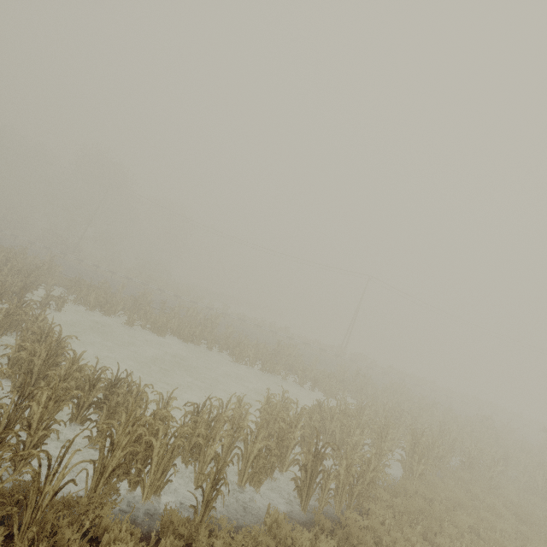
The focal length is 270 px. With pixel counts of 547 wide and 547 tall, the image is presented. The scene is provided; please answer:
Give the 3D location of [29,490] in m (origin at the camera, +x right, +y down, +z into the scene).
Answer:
(-4.08, 3.63, 4.58)

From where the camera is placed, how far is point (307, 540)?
6059 millimetres

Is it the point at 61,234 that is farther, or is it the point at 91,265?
the point at 61,234

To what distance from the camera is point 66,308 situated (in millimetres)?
17828

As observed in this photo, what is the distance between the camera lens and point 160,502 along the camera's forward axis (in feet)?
19.8

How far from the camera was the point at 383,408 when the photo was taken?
15.2 meters

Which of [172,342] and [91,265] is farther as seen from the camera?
[91,265]

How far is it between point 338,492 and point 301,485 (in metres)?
1.37

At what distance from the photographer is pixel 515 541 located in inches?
349

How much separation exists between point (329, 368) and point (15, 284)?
2331cm

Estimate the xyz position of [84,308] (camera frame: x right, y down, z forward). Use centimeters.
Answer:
(-1261, 231, 1822)

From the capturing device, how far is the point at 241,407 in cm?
1017

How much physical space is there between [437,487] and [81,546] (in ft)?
37.9

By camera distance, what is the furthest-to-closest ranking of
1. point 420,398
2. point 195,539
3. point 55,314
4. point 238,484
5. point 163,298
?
point 163,298 > point 420,398 > point 55,314 > point 238,484 > point 195,539

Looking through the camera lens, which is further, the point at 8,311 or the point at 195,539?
the point at 8,311

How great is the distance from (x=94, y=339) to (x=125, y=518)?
12.2 m

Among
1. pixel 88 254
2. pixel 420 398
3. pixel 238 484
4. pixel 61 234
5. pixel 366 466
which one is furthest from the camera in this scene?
pixel 88 254

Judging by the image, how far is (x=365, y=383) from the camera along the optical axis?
2083cm

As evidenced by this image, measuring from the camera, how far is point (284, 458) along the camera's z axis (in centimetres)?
856
